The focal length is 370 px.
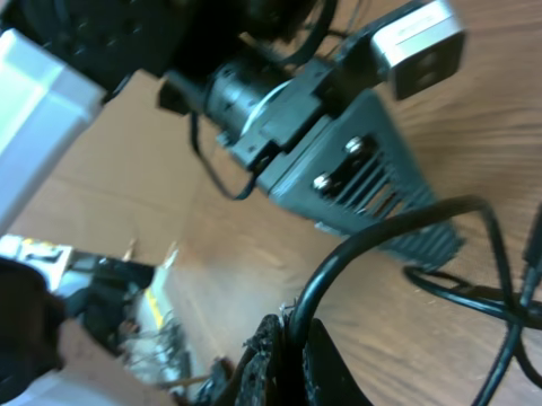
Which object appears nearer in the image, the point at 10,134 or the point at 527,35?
the point at 10,134

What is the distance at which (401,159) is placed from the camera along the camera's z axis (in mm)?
162

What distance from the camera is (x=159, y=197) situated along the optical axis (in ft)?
3.116

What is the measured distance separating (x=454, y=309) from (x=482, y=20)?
0.331m

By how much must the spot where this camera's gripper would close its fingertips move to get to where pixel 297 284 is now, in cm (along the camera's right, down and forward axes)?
(3.3, 8.7, 45.0)

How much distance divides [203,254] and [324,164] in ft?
2.347

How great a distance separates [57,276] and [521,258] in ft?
13.234

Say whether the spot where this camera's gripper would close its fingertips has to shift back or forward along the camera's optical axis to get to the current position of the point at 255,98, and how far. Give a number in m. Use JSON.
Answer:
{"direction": "forward", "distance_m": 0.105}

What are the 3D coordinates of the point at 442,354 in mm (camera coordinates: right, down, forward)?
(164, 146, 338)

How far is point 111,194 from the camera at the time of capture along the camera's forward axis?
899 millimetres

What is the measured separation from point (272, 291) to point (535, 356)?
378 millimetres

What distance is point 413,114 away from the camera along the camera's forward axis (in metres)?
0.452

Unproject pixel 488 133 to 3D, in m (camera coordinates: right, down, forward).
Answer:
(0.226, -0.072, 0.361)

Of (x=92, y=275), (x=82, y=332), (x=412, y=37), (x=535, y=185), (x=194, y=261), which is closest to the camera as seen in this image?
(x=412, y=37)

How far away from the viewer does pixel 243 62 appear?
211 mm

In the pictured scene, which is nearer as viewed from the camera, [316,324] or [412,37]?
[316,324]

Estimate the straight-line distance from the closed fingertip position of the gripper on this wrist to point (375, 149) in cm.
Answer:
9.7

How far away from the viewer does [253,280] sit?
644 mm

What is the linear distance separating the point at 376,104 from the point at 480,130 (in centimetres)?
27.9

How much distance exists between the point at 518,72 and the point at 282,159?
1.086 feet

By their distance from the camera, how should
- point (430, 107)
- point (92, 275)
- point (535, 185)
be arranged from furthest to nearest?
1. point (92, 275)
2. point (430, 107)
3. point (535, 185)

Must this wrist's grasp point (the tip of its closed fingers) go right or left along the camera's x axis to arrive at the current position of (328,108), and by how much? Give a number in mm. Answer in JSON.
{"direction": "right", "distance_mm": 19}

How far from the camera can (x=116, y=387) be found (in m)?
0.351

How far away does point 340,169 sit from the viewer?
16.3 centimetres

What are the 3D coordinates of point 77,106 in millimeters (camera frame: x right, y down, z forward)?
(-100, -50, 198)

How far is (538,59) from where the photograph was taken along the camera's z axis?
0.340 m
